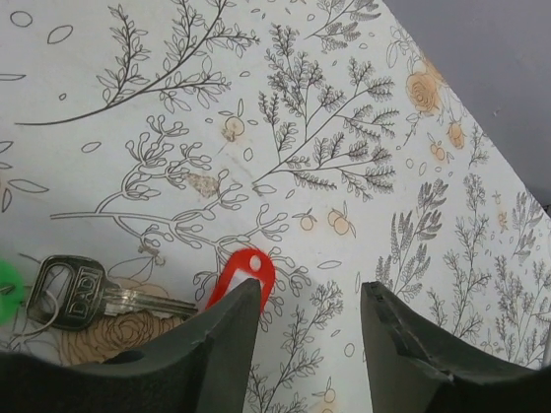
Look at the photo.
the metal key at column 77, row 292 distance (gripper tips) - 80mm.
